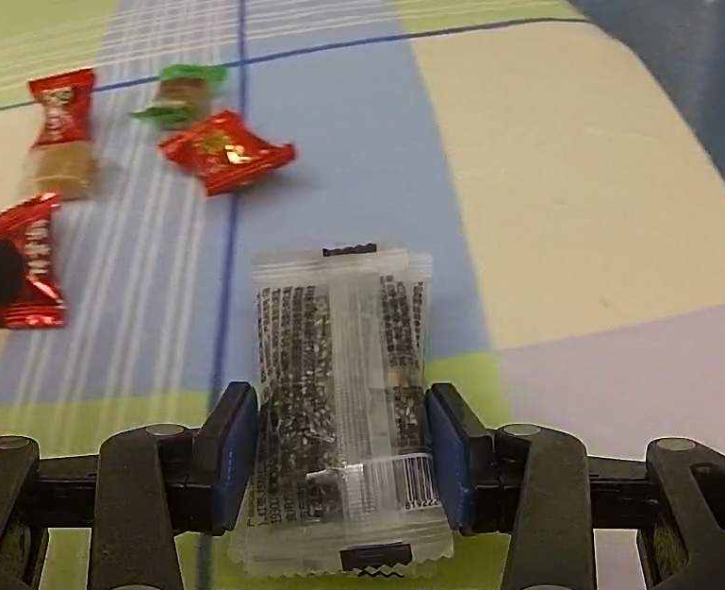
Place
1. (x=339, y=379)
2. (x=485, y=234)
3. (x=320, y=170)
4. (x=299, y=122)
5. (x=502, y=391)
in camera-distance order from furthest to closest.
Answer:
1. (x=299, y=122)
2. (x=320, y=170)
3. (x=485, y=234)
4. (x=502, y=391)
5. (x=339, y=379)

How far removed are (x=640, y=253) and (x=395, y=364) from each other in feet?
0.348

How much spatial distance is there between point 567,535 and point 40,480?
0.066 meters

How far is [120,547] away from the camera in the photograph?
0.223ft

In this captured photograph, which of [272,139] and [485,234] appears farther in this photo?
[272,139]

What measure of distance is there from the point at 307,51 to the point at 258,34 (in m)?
0.031

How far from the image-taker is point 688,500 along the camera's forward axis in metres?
0.075

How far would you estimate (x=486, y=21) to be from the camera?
312mm

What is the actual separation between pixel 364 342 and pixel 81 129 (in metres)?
0.181

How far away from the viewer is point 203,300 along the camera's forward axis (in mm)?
212

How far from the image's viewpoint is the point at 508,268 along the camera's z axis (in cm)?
21.1

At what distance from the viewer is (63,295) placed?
217 millimetres

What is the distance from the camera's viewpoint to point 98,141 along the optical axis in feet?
0.901

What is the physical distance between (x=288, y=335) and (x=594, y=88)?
0.189 meters

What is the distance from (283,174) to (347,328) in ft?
0.365

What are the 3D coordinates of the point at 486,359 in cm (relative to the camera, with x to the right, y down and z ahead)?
(3.4, 1.8, 19.0)

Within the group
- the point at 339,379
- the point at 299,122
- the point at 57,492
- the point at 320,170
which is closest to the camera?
the point at 57,492

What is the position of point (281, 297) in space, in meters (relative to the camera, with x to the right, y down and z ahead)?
(-0.018, 0.001, 0.159)

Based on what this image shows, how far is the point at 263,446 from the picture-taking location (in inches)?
5.35

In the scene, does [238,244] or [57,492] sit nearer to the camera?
[57,492]

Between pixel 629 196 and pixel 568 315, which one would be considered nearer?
pixel 568 315

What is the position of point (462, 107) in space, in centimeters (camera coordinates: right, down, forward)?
(3.9, -7.3, 26.8)

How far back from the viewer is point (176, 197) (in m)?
0.246
